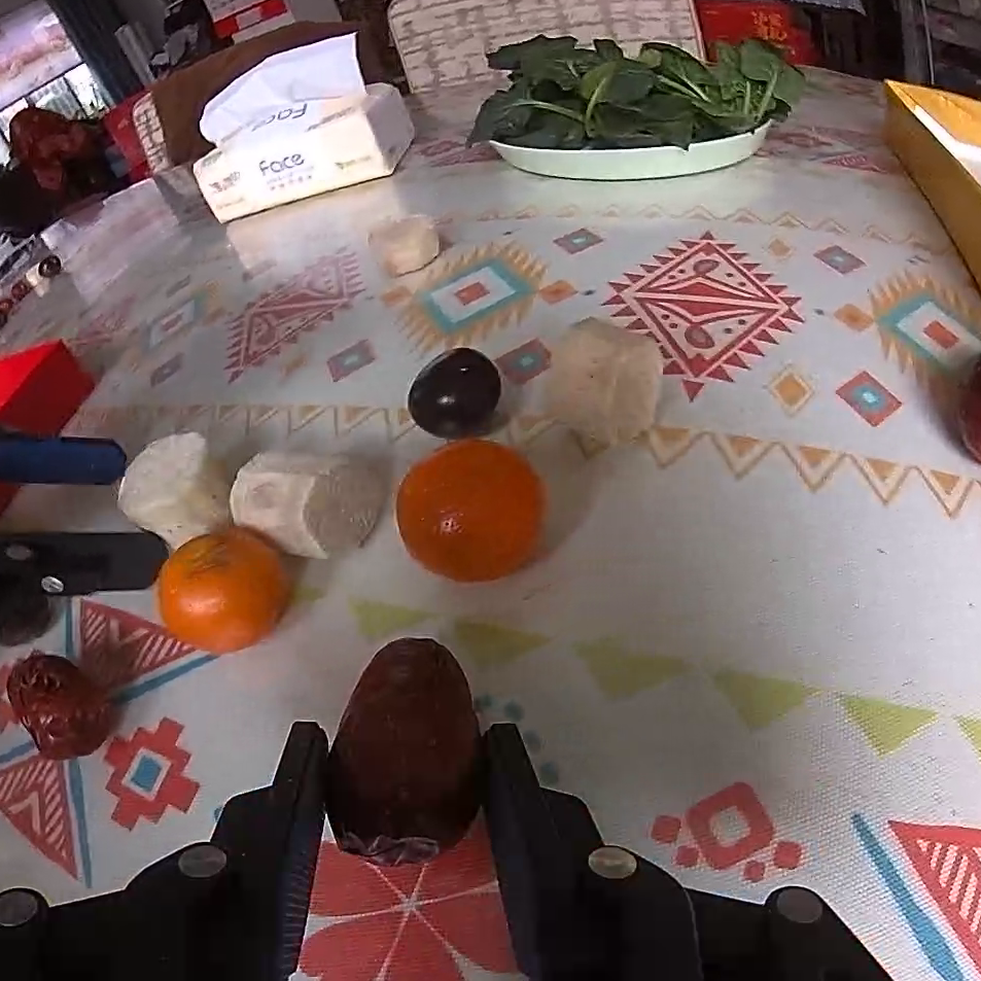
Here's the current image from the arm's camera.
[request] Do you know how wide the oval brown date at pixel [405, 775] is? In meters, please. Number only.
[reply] 0.028
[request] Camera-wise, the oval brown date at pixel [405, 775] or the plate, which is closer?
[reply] oval brown date
